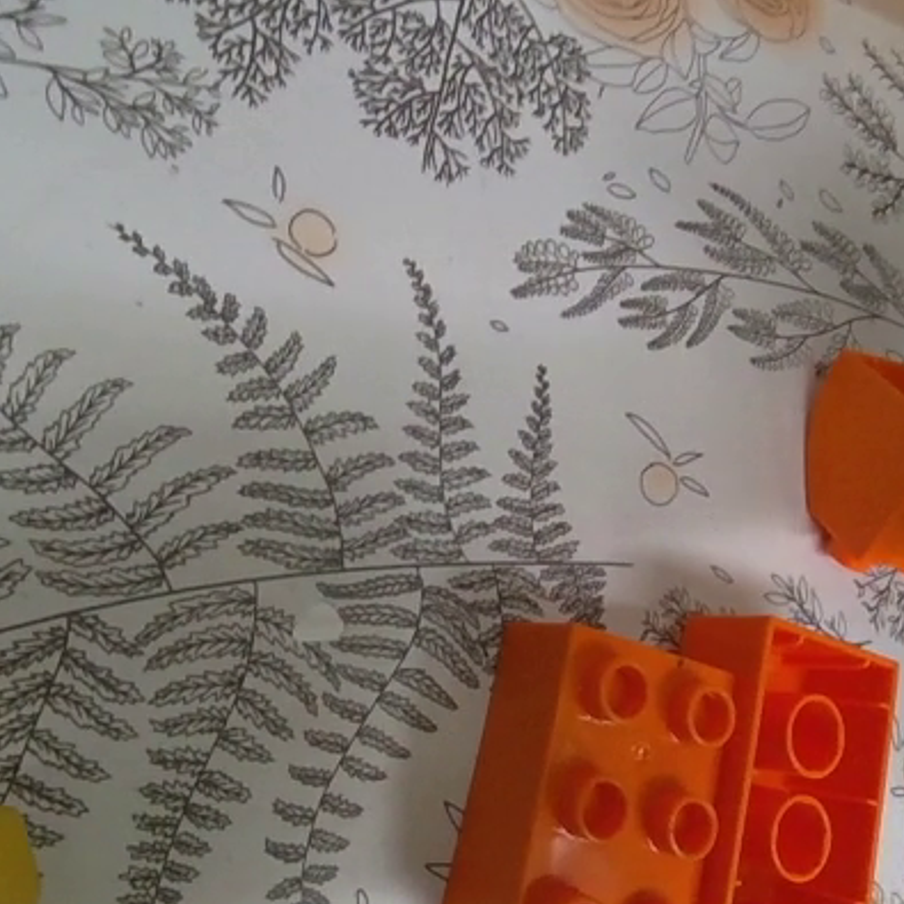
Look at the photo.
1. A vertical partition drawn in the image halfway between the upturned brick at (804, 776) and the studded brick at (598, 811) splits the picture in two. Which part holds the upturned brick at (804, 776): right or left?
right
2. To nest the studded brick at (598, 811) onto the upturned brick at (804, 776), which horizontal direction must the studded brick at (598, 811) move as the camera sees it: right or left?
right
